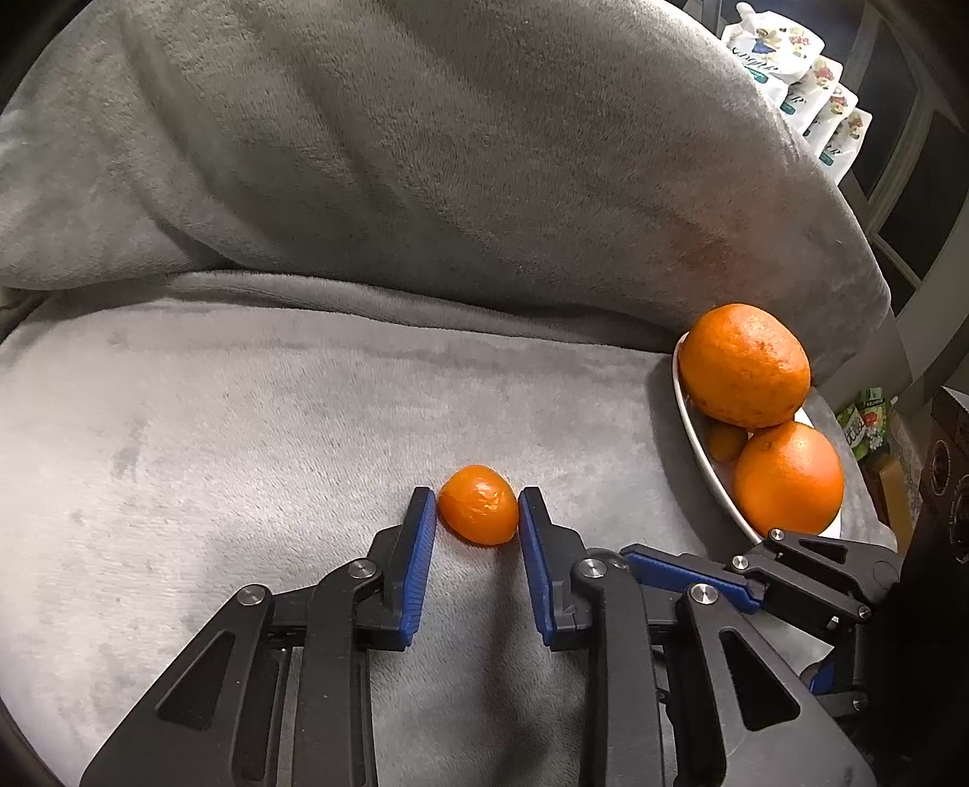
How broad is the small orange fruit?
1: 3 inches 2: 5 inches 3: 12 inches 4: 1 inch
4: 1 inch
What is the distance between the camera and the big grey blanket-covered cushion?
1: 5 inches 2: 2 inches 3: 9 inches
1: 5 inches
Using depth, how far is the big grey blanket-covered cushion @ column 455, row 152 from the small orange fruit @ column 478, row 504?
1: 5 inches 2: 8 inches
1: 5 inches
